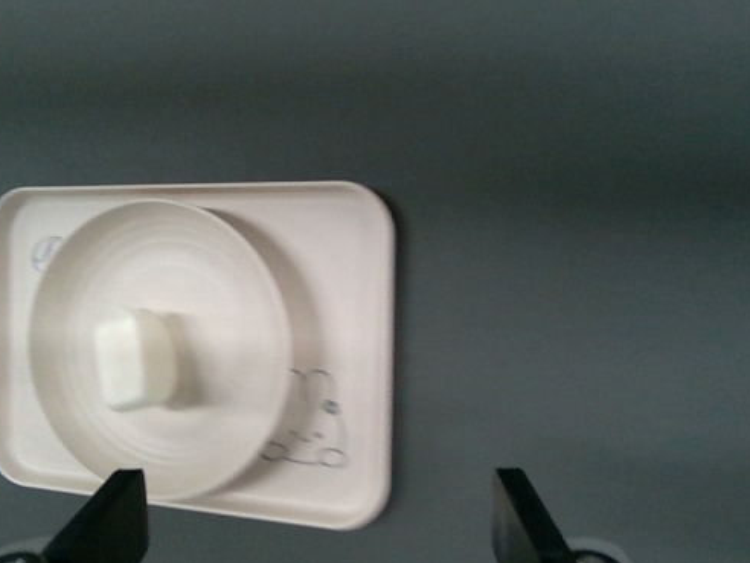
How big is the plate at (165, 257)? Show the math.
Real span ~ 20.8 cm
Edges: (160, 200), (160, 496)
Span in the image = 496 - 200 = 296 px
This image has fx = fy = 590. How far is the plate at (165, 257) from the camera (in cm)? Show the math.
Depth = focal length * real span / span in the image = 590 * 20.8 / 296 = 41.5 cm
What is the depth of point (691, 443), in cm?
33.4
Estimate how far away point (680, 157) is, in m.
0.333
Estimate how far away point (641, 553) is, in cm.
34.2
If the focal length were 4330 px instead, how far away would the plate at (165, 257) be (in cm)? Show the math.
Depth = focal length * real span / span in the image = 4330 * 20.8 / 296 = 304.3 cm
